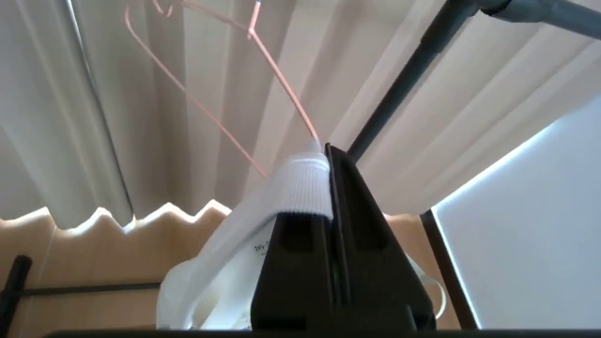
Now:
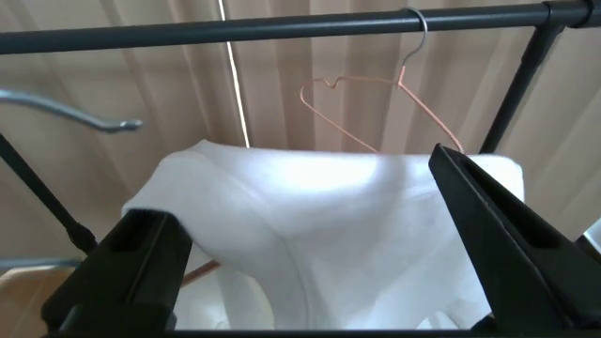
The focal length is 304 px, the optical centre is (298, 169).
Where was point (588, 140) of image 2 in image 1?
[459, 133]
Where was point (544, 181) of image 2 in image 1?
[417, 163]
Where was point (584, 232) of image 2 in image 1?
[432, 207]
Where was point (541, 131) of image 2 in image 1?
[426, 117]
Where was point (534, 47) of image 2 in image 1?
[440, 27]
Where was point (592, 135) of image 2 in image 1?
[463, 129]
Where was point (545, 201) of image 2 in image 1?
[413, 180]
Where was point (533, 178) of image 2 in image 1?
[409, 159]
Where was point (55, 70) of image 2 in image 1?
out of view
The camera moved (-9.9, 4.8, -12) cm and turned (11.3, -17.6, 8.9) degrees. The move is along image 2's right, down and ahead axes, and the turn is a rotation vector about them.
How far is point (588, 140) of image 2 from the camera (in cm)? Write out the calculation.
Match in image 1: (459, 133)
Lens distortion: small
Corrected for the turn = (459, 133) rotated by (-11.3, 17.6, -8.9) degrees = (598, 153)
Shift in y = 153 - 140 = 13 px
Pixels from centre = 153 - 169 = -16 px
Depth = (focal length · move down - pixels from centre · move ahead) / shift = (304 · 4.8 - (-16) · (-12)) / 13 = (1459.2 - 192) / 13 = 1267.2 / 13 = 97.5 cm
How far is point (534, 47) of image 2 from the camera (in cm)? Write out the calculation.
Match in image 1: (440, 27)
Lens distortion: small
Corrected for the turn = (440, 27) rotated by (-11.3, 17.6, -8.9) degrees = (533, 45)
Shift in y = 45 - 47 = -2 px, too small to triangulate
Estimated depth ≈ 38.0 cm
